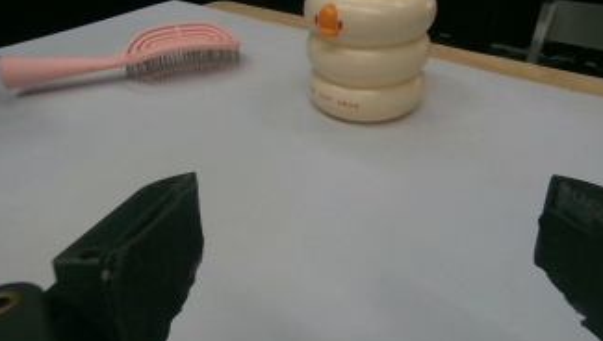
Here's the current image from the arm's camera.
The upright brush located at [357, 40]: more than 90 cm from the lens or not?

I can't spot any upright brush.

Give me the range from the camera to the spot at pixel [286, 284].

That's 21.0 cm.

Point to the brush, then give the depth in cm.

[166, 50], 40.6 cm

